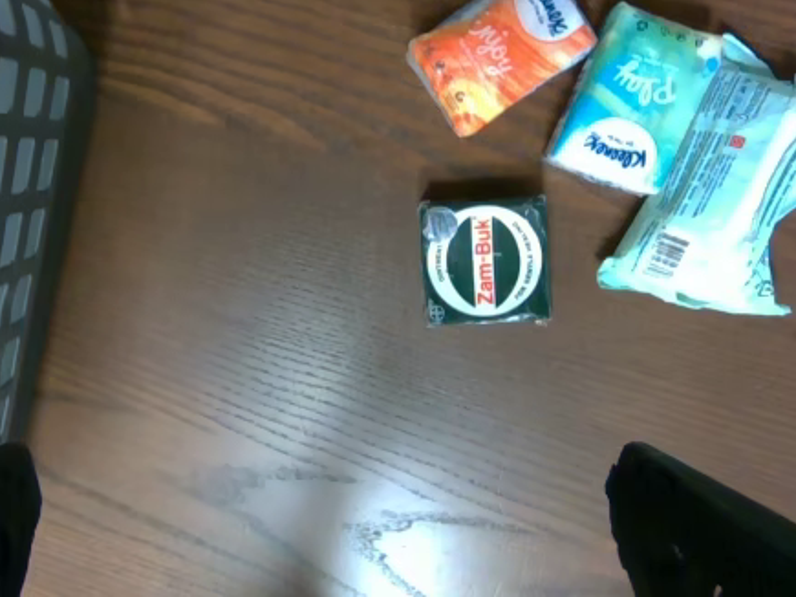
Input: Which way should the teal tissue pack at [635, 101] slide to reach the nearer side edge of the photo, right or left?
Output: right
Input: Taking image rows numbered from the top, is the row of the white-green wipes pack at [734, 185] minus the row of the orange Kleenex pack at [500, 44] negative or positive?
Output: positive
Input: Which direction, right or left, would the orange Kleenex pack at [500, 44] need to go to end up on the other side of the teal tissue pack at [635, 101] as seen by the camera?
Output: right
